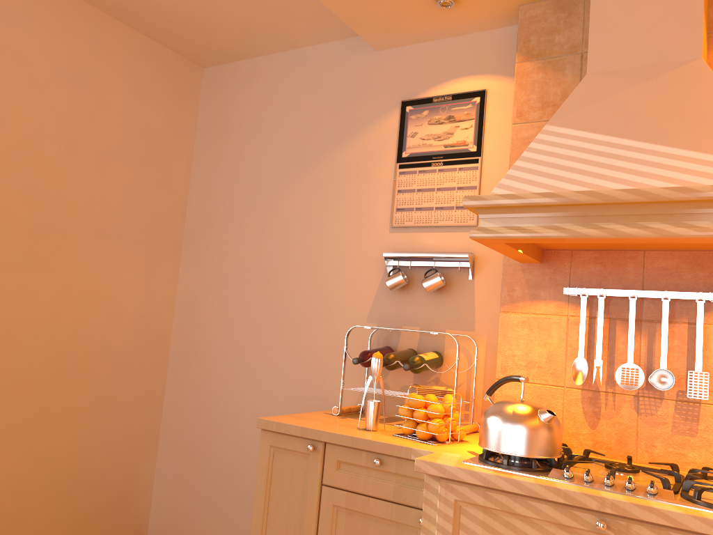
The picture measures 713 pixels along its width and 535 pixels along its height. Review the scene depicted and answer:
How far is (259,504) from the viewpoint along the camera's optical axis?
229cm

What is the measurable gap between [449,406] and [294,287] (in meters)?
1.20

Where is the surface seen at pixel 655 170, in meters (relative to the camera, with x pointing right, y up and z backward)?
(0.83, 0.27, -1.72)

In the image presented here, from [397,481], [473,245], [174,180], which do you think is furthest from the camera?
[174,180]

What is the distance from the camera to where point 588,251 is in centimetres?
223

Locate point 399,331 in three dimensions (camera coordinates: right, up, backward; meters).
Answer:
(0.19, -0.29, -2.75)

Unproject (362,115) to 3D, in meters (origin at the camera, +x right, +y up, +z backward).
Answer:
(0.03, 0.74, -3.02)

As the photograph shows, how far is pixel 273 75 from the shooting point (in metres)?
3.36

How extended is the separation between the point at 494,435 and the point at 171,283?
2.27 m

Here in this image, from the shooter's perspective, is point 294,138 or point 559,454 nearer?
point 559,454

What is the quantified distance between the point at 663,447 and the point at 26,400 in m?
2.61

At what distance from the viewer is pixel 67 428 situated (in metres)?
2.96

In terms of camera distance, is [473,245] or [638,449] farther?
[473,245]

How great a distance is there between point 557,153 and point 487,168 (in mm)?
729

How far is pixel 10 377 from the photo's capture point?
272 cm

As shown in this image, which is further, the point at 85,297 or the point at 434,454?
the point at 85,297

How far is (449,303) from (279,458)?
0.95 metres

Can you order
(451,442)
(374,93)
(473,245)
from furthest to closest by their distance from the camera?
1. (374,93)
2. (473,245)
3. (451,442)

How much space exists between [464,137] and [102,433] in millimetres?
2296

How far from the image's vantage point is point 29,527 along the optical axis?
9.23 feet

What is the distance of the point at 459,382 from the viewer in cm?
258

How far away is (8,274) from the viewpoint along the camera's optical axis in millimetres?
2710

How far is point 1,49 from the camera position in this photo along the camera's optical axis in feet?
8.75
